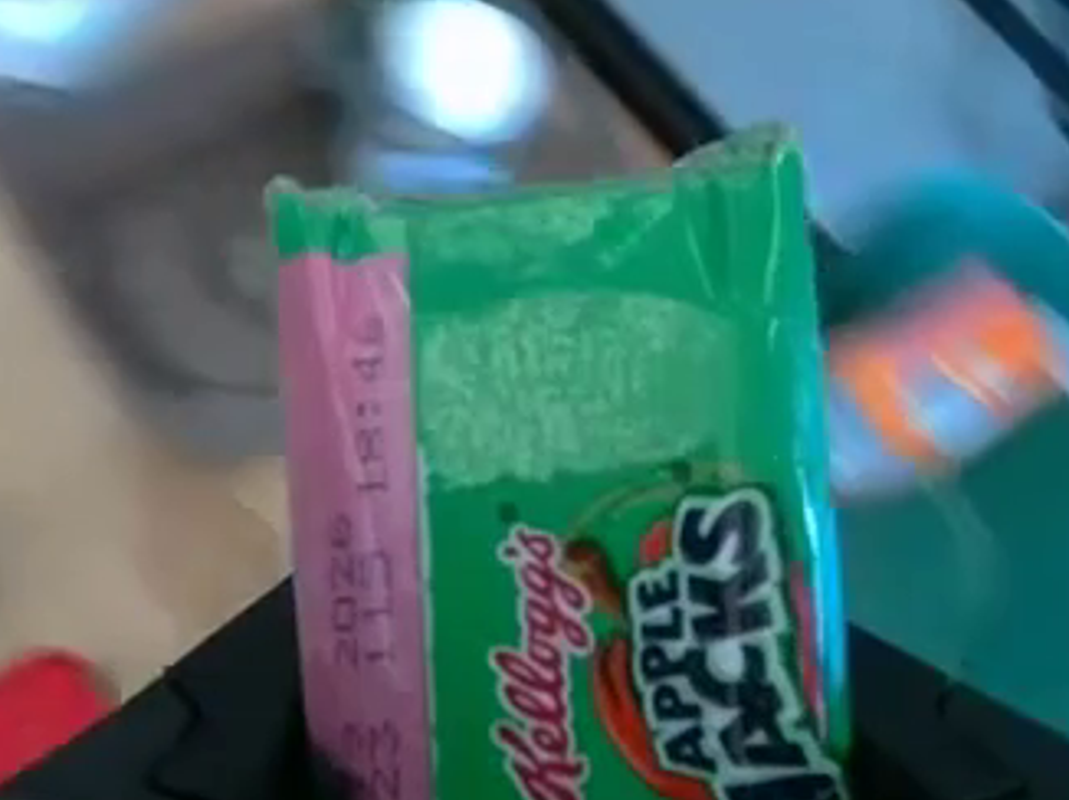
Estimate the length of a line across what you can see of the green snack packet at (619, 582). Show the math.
Real span: about 3.5 cm
Edges: (301, 609), (833, 565)
Span in the image = sqrt((833 - 301)^2 + (609 - 565)^2) = 534 px
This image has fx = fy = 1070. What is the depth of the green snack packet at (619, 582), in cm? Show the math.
Depth = focal length * real span / span in the image = 1070 * 3.5 / 534 = 7.0 cm
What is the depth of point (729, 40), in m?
1.519
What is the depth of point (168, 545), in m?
0.388
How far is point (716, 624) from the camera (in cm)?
6.7
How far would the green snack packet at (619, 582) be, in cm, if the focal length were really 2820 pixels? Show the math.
Depth = focal length * real span / span in the image = 2820 * 3.5 / 534 = 18.5 cm
